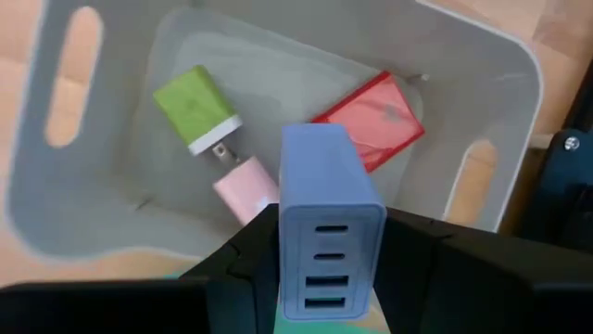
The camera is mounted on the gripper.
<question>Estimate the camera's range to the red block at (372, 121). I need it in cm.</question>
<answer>Maybe 17.7 cm.</answer>
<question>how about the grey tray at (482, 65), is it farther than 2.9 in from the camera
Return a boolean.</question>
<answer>true</answer>
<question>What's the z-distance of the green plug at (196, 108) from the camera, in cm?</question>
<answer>15.7 cm.</answer>
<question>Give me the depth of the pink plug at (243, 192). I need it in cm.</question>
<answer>Maybe 15.4 cm.</answer>
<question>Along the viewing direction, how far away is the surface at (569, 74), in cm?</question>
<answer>It's roughly 22.1 cm from the lens.</answer>
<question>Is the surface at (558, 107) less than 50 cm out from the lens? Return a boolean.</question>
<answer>true</answer>
